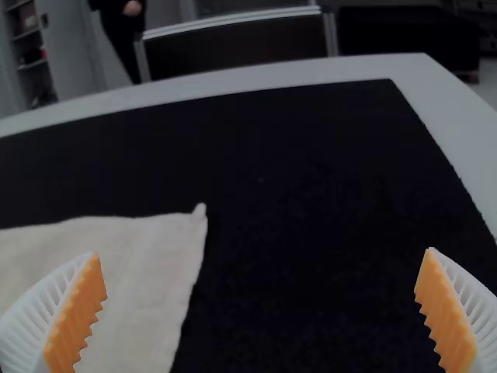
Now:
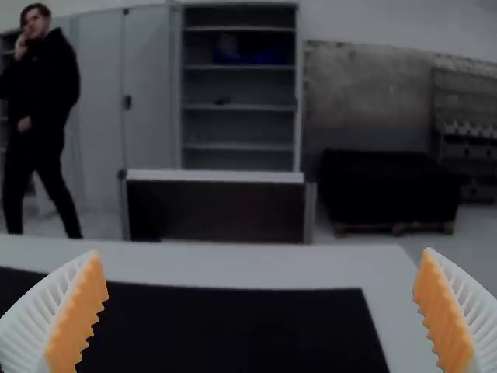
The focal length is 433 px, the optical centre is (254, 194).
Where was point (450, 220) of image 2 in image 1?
[473, 69]
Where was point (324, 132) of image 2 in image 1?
out of view
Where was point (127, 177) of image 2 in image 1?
[144, 38]
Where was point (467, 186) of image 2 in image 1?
[485, 39]
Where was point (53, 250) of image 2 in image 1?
[72, 105]
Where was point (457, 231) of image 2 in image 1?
[482, 80]
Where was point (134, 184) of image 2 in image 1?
[152, 42]
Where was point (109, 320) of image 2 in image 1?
[131, 134]
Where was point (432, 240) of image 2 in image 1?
hidden
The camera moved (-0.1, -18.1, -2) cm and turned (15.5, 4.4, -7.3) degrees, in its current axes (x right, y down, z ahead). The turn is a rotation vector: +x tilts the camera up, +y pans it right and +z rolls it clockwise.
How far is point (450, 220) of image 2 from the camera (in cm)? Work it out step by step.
Same point in image 1: (473, 69)
Lens distortion: too large to triangulate
Depth ≈ 298.2 cm
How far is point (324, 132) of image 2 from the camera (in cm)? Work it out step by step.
Same point in image 1: out of view, so can't triangulate
Depth ≈ 388.4 cm
